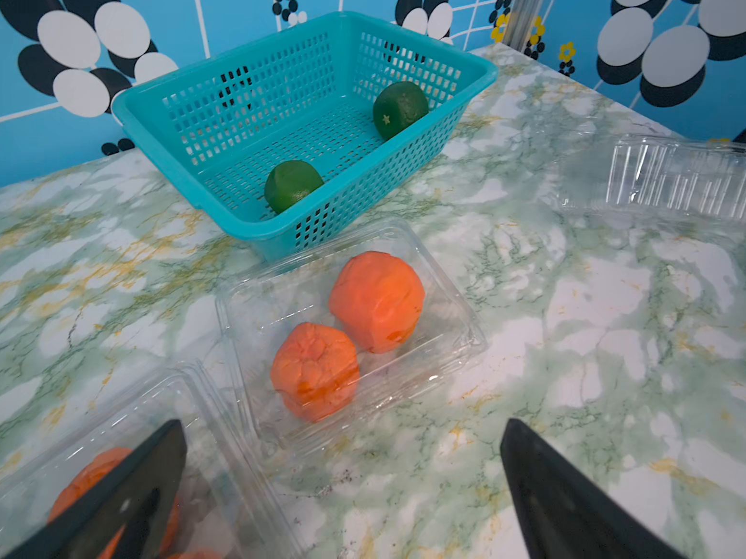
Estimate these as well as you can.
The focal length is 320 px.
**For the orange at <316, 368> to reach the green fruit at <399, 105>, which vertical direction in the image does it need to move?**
Up

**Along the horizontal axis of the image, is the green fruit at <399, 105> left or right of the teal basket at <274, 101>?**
Right

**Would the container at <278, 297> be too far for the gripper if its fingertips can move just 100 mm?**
Yep

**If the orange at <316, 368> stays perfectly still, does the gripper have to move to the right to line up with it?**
Nope

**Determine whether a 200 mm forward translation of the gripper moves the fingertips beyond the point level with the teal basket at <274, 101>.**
Nope

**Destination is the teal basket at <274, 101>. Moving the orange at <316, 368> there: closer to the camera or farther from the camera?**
Farther

